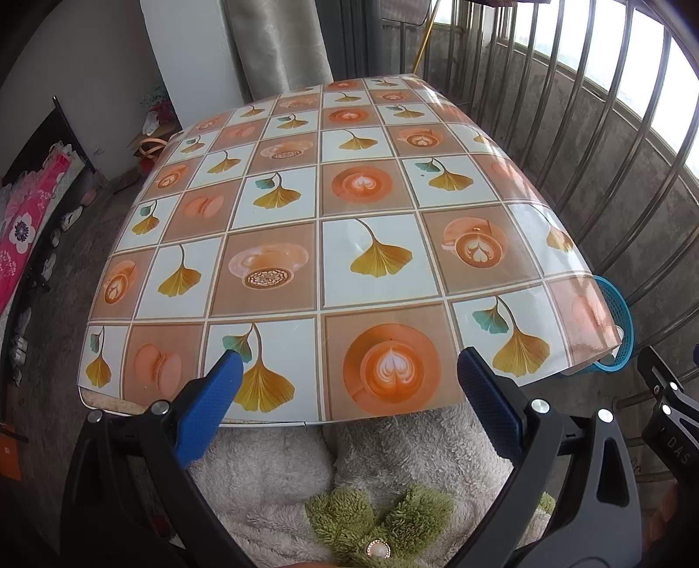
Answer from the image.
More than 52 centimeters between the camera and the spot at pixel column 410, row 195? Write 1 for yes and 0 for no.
0
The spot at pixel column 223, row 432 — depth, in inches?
8.2 inches
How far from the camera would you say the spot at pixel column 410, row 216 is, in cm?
25.0 centimeters
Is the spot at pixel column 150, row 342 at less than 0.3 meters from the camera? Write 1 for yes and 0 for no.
1
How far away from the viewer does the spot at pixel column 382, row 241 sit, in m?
0.234 meters
